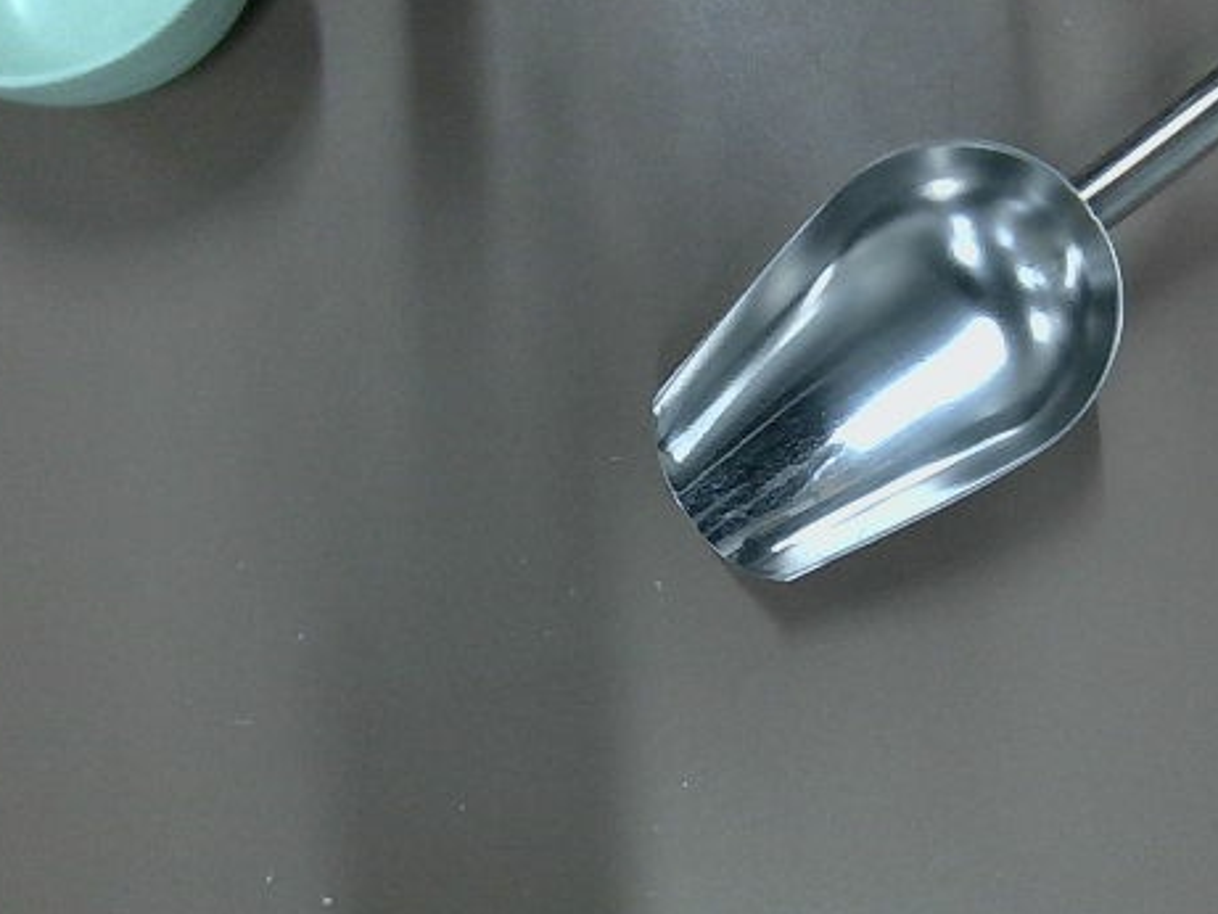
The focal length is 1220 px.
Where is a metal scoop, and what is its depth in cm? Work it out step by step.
Location: (926, 336)
Endpoints: (915, 148), (1113, 346)
Apparent size = sqrt((1113 - 915)^2 + (346 - 148)^2) = 280 px
True size ≈ 8.1 cm
Depth = focal length * true size / apparent size = 1220 * 8.1 / 280 = 35.3 cm
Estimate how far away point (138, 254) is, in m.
0.399
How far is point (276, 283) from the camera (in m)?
0.397
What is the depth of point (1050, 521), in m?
0.384
